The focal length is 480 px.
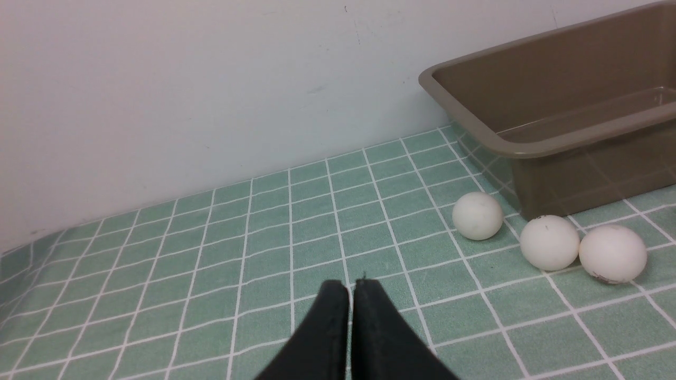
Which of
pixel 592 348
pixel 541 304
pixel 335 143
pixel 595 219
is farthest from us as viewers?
pixel 335 143

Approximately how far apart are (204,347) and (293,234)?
0.466ft

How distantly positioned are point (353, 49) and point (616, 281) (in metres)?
0.358

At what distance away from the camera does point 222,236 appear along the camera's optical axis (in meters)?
0.499

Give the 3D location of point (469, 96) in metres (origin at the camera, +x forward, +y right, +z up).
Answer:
(0.521, 0.141, 0.109)

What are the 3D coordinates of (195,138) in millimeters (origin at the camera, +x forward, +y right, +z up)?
(572, -174, 69)

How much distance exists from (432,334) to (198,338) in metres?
0.184

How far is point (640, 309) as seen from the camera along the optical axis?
1.003 ft

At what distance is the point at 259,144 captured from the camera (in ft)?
1.921

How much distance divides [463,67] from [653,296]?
0.954 ft

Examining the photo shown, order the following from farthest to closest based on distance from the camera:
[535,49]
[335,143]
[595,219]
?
[335,143] > [535,49] > [595,219]

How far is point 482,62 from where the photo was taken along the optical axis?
50.8cm

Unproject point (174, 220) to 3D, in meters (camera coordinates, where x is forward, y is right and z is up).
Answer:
(0.553, -0.192, -0.028)

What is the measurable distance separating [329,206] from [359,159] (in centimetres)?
9.9

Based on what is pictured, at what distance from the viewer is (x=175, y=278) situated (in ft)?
1.492

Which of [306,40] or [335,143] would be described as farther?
[335,143]

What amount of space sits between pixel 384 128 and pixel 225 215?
0.221m

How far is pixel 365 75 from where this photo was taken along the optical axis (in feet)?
1.832

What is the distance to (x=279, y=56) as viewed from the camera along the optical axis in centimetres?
53.5

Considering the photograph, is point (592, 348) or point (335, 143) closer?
point (592, 348)

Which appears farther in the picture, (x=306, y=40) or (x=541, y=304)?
(x=306, y=40)

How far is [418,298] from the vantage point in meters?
0.359

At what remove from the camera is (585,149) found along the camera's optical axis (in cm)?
34.6
